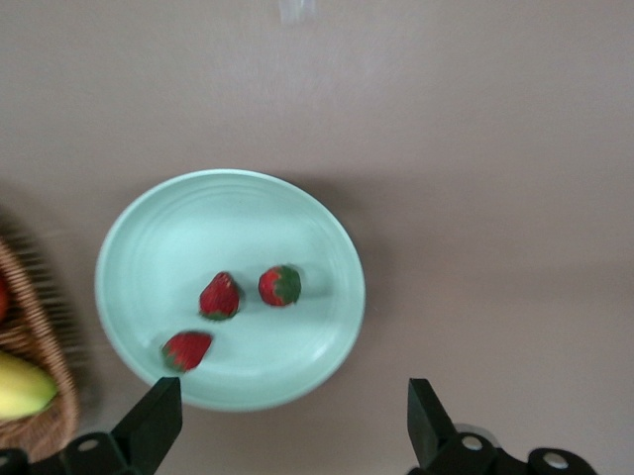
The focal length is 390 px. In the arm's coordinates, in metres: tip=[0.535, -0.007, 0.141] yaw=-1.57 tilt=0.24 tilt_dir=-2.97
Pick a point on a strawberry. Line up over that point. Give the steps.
Strawberry: pixel (280, 284)
Where the gripper would land: (298, 261)
Gap right in the picture ≈ -0.013 m
Gap up in the picture ≈ -0.008 m
Picture right, in the arm's axes = (cos(yaw), sin(yaw)) = (cos(-1.57), sin(-1.57)) = (0.001, -1.000)
Picture up, in the arm's axes = (-sin(yaw), cos(yaw)) = (1.000, 0.001)
Move = gap right × picture right + gap up × picture up = -0.013 × (0.001, -1.000) + (-0.008) × (1.000, 0.001) = (-0.008, 0.013) m
Goal = tip + move = (0.535, -0.007) + (-0.008, 0.013) = (0.527, 0.006) m
Length of the move = √((-0.008)² + 0.013²) = 0.015 m
Already lined up (within 0.02 m)? 0.015 < 0.02, so yes
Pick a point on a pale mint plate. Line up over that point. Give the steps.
Pale mint plate: pixel (205, 223)
Where the gripper would land: (298, 261)
Gap right in the picture ≈ -0.069 m
Gap up in the picture ≈ 0.032 m
Picture right, in the arm's axes = (cos(yaw), sin(yaw)) = (cos(-1.57), sin(-1.57)) = (0.001, -1.000)
Picture up, in the arm's axes = (-sin(yaw), cos(yaw)) = (1.000, 0.001)
Move = gap right × picture right + gap up × picture up = -0.069 × (0.001, -1.000) + 0.032 × (1.000, 0.001) = (0.032, 0.069) m
Goal = tip + move = (0.535, -0.007) + (0.032, 0.069) = (0.567, 0.062) m
Length of the move = √(0.032² + 0.069²) = 0.076 m
Already lined up (within 0.02 m)? 0.076 ≥ 0.02, so no
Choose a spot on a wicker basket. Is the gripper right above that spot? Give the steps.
Wicker basket: pixel (27, 335)
Where the gripper would land: (298, 261)
Gap right in the picture ≈ -0.216 m
Gap up in the picture ≈ -0.053 m
Picture right, in the arm's axes = (cos(yaw), sin(yaw)) = (cos(-1.57), sin(-1.57)) = (0.001, -1.000)
Picture up, in the arm's axes = (-sin(yaw), cos(yaw)) = (1.000, 0.001)
Move = gap right × picture right + gap up × picture up = -0.216 × (0.001, -1.000) + (-0.053) × (1.000, 0.001) = (-0.053, 0.216) m
Goal = tip + move = (0.535, -0.007) + (-0.053, 0.216) = (0.482, 0.209) m
Length of the move = √((-0.053)² + 0.216²) = 0.222 m
Lined up (within 0.02 m)? 0.222 ≥ 0.02, so no
